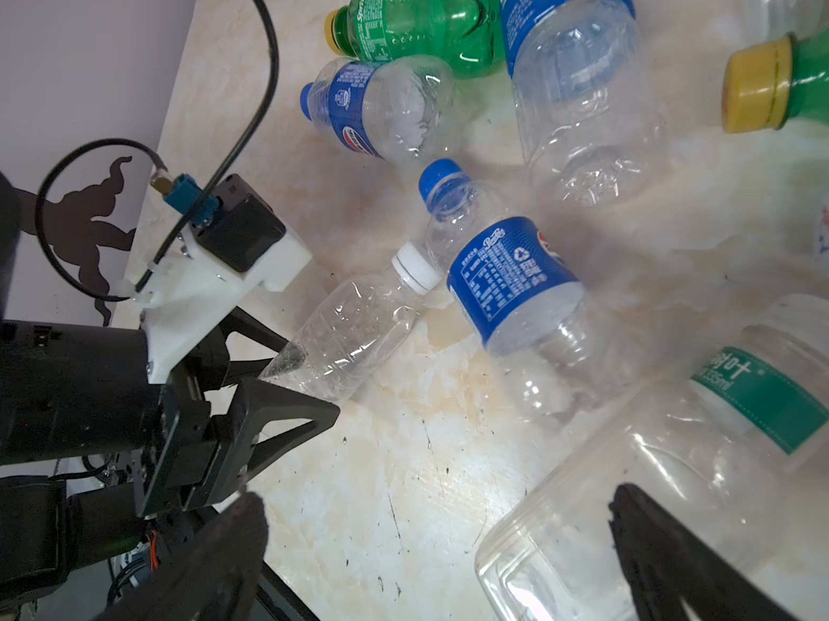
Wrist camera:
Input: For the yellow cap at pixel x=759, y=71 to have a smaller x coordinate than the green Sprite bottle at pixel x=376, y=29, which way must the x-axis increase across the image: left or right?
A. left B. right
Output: A
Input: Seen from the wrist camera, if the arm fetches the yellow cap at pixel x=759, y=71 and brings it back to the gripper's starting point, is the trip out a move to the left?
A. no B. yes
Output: A
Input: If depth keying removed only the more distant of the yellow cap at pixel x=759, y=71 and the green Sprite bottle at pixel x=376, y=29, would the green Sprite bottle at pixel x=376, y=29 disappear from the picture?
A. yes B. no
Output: A
